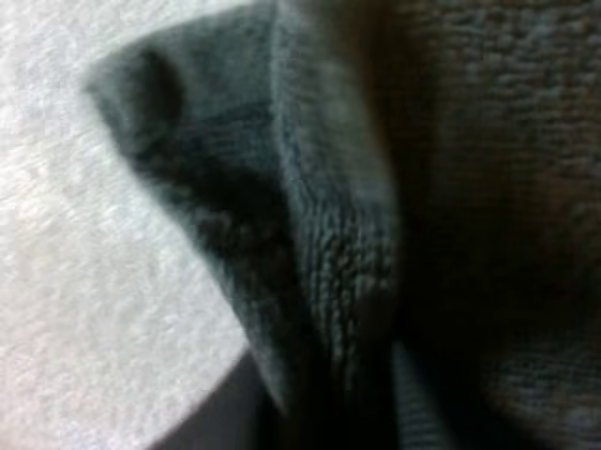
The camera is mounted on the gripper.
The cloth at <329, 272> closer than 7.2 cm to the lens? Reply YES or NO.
NO.

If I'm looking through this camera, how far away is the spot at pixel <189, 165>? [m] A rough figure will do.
0.14 m.

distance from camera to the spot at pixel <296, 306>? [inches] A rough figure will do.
5 in.

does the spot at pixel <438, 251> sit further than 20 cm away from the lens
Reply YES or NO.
NO.

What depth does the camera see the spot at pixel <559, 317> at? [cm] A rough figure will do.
12 cm.

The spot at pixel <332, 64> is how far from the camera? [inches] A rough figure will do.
5 in.

